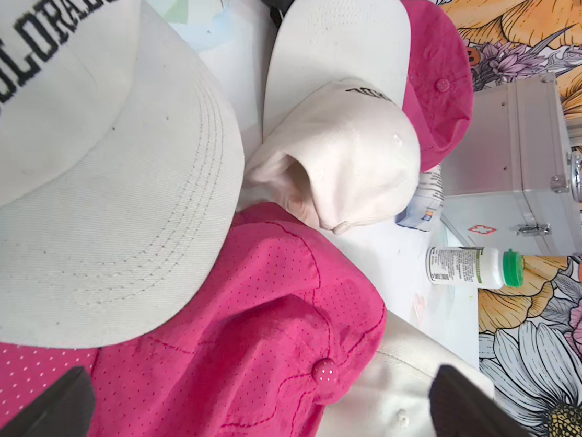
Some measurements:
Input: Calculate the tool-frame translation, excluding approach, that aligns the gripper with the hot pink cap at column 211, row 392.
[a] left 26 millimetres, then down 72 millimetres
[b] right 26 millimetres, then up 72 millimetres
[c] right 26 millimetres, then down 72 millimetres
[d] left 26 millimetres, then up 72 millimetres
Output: [a] left 26 millimetres, then down 72 millimetres
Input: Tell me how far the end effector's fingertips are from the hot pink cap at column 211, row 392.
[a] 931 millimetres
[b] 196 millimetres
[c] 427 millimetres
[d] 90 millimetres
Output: [d] 90 millimetres
